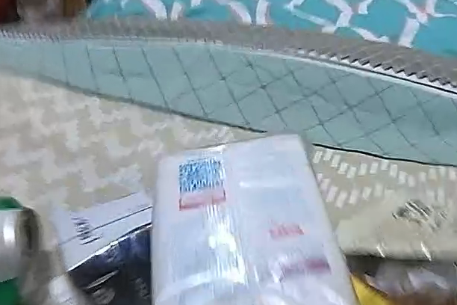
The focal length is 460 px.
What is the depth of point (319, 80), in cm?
37.2
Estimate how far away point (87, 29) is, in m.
0.472
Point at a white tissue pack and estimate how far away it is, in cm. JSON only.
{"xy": [255, 302], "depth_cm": 13.0}
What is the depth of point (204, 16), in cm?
47.3
